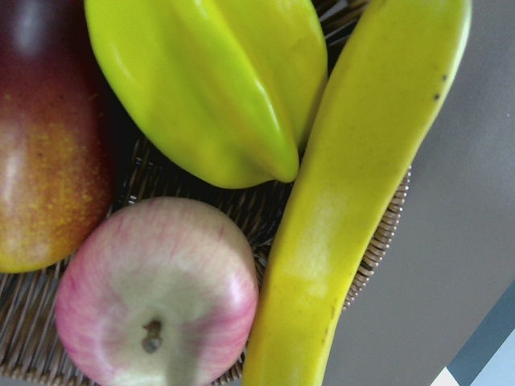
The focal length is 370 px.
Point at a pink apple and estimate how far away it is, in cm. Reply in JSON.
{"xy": [157, 290], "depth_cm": 12.8}
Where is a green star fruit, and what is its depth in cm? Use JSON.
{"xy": [218, 80], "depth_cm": 10.5}
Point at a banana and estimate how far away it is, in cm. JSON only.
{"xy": [345, 202], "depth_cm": 13.2}
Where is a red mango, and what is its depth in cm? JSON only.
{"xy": [39, 136], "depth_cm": 11.6}
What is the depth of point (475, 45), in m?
0.185
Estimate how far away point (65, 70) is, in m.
0.116
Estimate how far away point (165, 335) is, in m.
0.134
